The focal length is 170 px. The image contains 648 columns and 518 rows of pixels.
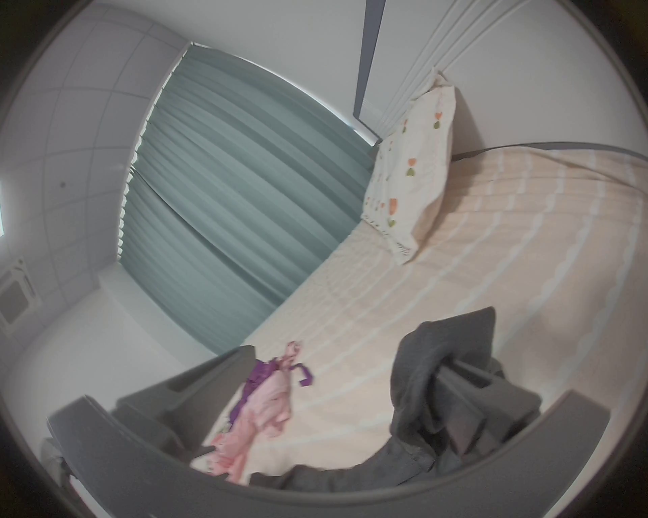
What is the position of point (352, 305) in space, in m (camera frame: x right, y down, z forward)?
(0.079, 0.124, 0.465)

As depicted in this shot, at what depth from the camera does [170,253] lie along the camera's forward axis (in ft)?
5.42

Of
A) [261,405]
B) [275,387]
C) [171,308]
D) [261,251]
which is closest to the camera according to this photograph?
[261,405]

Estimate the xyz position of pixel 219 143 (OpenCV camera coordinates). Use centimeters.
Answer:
(-88.9, -99.0, 119.4)

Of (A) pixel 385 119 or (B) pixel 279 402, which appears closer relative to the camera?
(B) pixel 279 402

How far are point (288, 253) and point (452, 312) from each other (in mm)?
1410

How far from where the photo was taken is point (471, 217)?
0.28m

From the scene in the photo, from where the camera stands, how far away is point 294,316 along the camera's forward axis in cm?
84.4

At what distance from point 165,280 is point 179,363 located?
1220 millimetres

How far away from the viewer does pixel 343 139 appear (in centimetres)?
116.1

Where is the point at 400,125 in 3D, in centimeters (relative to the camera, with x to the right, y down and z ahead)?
(22.8, -39.8, 41.6)

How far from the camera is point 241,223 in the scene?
1.45 metres

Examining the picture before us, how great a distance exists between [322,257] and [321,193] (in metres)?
0.53

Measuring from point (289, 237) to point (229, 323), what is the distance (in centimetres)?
138.5

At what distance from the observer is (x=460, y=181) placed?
14.33 inches

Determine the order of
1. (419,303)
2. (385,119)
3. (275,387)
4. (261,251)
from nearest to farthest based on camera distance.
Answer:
1. (419,303)
2. (275,387)
3. (385,119)
4. (261,251)

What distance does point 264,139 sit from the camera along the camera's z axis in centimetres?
117.5

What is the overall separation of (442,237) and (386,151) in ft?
1.51

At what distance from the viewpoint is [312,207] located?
1.36 m

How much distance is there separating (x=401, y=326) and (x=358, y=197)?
1.21 metres

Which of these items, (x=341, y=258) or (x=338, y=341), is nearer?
(x=338, y=341)

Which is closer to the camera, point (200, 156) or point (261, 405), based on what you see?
point (261, 405)

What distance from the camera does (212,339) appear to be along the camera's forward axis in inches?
83.60
